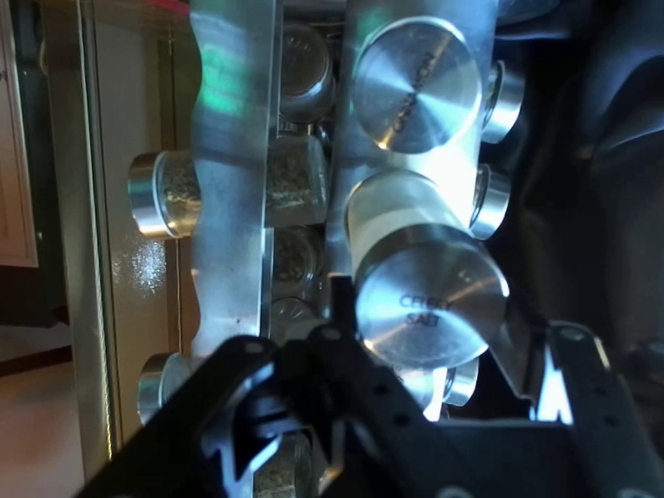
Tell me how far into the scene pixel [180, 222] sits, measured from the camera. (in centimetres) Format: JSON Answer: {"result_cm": 24.6}
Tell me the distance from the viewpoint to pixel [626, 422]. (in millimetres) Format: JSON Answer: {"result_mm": 87}
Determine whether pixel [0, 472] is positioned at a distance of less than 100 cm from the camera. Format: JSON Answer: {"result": false}
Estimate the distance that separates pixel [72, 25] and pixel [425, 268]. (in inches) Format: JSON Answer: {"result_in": 32.4}
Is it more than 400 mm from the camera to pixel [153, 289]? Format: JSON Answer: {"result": true}
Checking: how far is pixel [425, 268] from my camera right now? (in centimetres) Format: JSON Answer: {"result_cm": 14.4}
